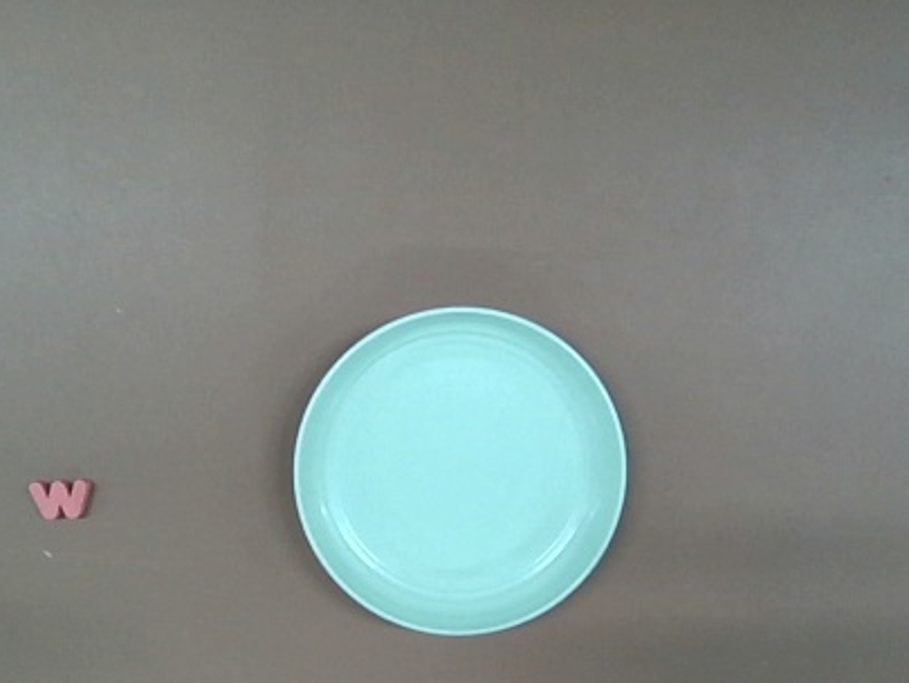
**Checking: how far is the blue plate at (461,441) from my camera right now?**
53.7cm

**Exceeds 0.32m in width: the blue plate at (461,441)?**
no

